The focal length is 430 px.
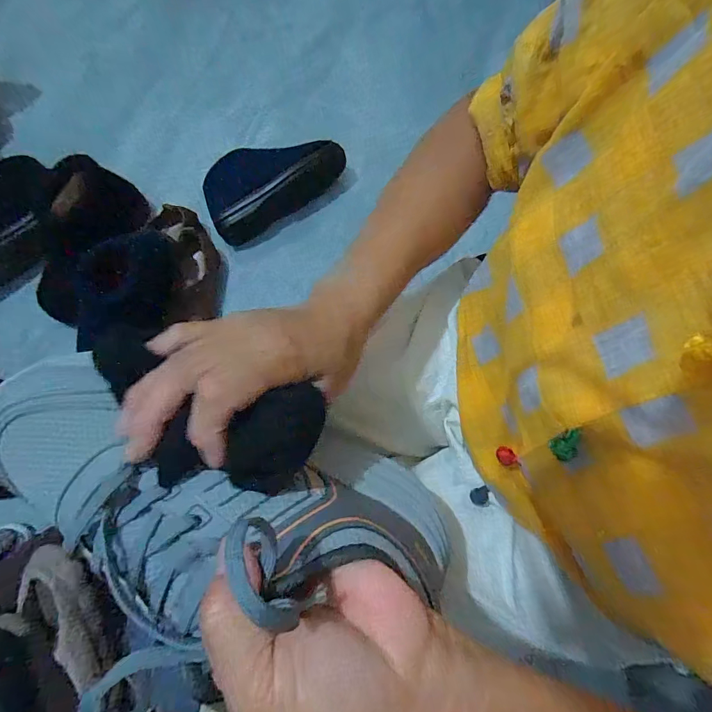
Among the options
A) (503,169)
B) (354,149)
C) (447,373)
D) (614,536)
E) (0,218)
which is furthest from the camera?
(354,149)

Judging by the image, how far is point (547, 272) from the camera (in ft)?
0.82

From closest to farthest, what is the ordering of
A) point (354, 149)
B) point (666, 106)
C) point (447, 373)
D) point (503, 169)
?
1. point (666, 106)
2. point (503, 169)
3. point (447, 373)
4. point (354, 149)

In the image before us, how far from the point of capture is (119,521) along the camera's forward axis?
0.20m

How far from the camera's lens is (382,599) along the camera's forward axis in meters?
0.19

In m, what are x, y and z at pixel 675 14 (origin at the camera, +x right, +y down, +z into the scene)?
(0.140, -0.151, 0.183)

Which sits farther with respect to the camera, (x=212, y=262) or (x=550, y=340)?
(x=212, y=262)

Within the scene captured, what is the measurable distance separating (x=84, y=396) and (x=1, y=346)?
2.347ft

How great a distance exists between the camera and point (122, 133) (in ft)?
3.97

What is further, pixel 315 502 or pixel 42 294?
pixel 42 294

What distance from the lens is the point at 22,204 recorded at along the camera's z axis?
75.3 cm

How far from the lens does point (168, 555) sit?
0.20 m

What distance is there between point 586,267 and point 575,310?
2.3 centimetres

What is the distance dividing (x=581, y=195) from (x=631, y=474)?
143mm

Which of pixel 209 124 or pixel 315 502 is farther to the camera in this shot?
pixel 209 124

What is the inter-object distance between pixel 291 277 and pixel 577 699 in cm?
81.4

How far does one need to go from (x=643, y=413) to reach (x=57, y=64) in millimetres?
1564

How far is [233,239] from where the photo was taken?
828mm

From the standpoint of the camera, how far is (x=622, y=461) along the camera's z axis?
0.22 metres

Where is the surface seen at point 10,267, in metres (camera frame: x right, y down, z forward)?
(-0.658, -0.170, 0.768)

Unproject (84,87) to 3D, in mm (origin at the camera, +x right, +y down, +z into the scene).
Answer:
(-757, -749, 1091)

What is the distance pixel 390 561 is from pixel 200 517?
9.1cm

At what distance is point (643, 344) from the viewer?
0.21 m
